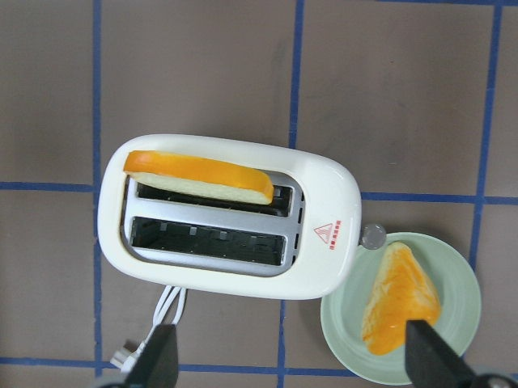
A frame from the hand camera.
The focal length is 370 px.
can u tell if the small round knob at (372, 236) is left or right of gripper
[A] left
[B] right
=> B
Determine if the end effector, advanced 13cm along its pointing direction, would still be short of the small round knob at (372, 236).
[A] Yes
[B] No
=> A
